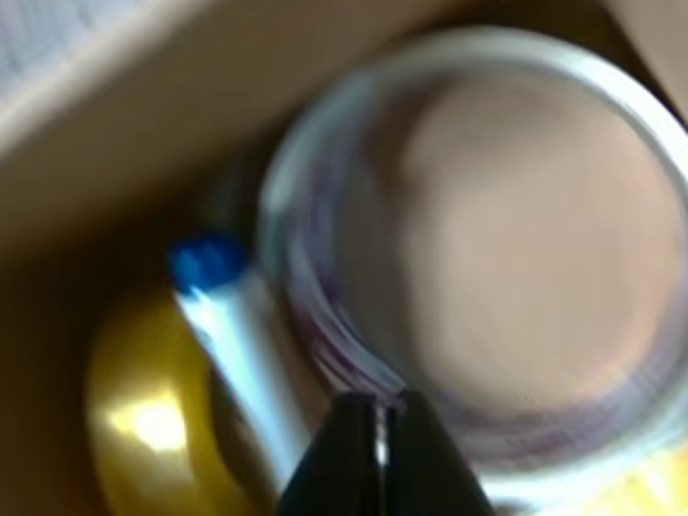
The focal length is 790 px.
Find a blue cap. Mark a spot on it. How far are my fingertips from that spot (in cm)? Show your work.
Where the fingertips would meet: pixel (378, 452), depth ≈ 9.5 cm
Blue cap: pixel (207, 255), depth ≈ 14.3 cm
Forward = object depth − fingertip depth = 14.3 − 9.5 = 4.8 cm
Right of the fingertips ≈ -3.1 cm
Down from the fingertips ≈ -1.8 cm
Straight-line distance = √(forward² + right² + down²) = √(4.8² + (-3.1)² + (-1.8)²) = 6.0 cm
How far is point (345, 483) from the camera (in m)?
0.069
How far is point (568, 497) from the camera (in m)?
0.154
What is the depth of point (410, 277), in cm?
17.9
